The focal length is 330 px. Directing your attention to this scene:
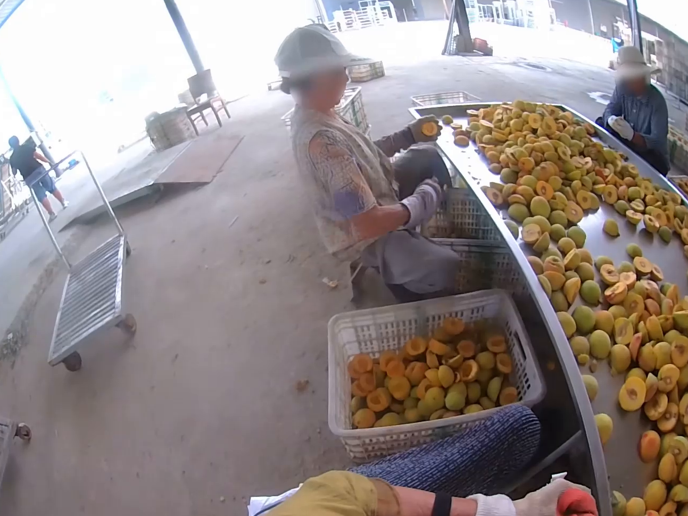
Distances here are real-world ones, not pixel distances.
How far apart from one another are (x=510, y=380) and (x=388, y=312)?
16.79 inches

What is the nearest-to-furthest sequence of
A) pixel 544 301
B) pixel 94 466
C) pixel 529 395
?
pixel 544 301, pixel 529 395, pixel 94 466

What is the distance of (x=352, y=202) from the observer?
0.83 meters

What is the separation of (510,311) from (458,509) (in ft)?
2.10

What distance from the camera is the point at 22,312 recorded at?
177.2 centimetres

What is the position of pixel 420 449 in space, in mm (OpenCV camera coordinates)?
(138, 305, 459)

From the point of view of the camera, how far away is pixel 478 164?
3.769 feet

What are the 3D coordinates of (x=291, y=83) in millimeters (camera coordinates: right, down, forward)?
(-103, -402, 665)

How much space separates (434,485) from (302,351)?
2.660 feet

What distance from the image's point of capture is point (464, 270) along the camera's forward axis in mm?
1107

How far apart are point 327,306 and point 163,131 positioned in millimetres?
3764

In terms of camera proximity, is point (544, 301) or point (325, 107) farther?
point (325, 107)

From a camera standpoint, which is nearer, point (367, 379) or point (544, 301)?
point (544, 301)

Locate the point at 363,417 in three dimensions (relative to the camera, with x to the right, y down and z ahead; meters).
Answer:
(0.068, 0.455, 0.865)

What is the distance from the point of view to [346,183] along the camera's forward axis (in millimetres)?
815

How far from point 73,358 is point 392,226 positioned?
5.472 feet

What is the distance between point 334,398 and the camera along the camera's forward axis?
70.7cm

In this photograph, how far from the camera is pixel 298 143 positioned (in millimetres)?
842

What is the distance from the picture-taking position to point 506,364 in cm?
78.5

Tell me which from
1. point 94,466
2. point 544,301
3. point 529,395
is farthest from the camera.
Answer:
point 94,466

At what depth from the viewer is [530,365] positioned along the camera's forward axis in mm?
670

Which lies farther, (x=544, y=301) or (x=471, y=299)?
(x=471, y=299)

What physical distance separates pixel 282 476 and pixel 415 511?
68.4 centimetres
